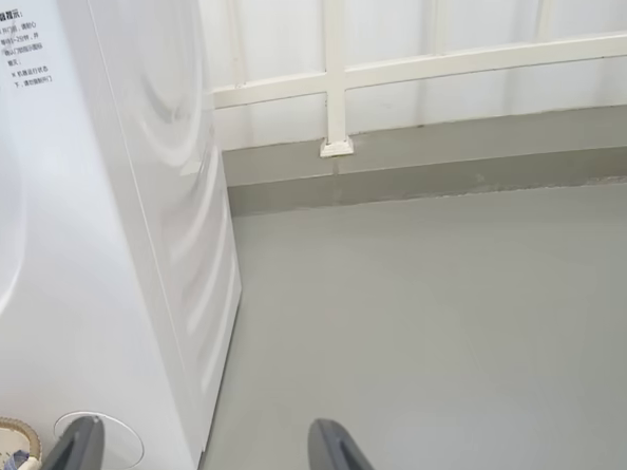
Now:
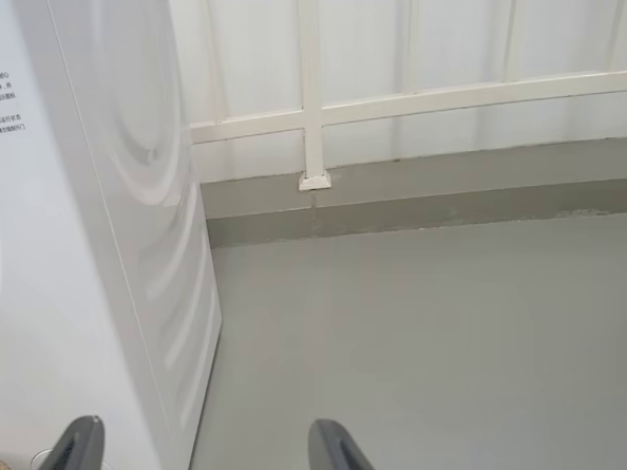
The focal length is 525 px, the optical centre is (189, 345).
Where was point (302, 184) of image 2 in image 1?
[324, 150]
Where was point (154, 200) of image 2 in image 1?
[177, 161]
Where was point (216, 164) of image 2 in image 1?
[237, 130]
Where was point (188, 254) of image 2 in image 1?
[209, 220]
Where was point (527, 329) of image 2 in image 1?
[554, 297]
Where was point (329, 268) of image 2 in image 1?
[351, 237]
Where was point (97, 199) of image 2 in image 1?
[122, 157]
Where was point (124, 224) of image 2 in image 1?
[148, 184]
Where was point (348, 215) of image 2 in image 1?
[371, 183]
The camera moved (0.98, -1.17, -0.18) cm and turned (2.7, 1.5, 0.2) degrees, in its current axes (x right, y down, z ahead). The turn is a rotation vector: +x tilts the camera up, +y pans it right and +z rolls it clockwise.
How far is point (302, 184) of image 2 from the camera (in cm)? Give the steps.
Same point in image 1: (324, 150)
Lens distortion: small
Without the rotation = (324, 150) rotated by (-2.7, -1.5, -0.2) degrees = (307, 178)
Disparity in y = 178 - 184 = -6 px, too small to triangulate
Depth by eye ≈ 118.8 cm
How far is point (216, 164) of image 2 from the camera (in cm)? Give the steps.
Same point in image 1: (237, 130)
Lens distortion: small
Without the rotation = (237, 130) rotated by (-2.7, -1.5, -0.2) degrees = (222, 159)
Disparity in x = 222 - 216 = 6 px, too small to triangulate
Depth by eye ≈ 129.1 cm
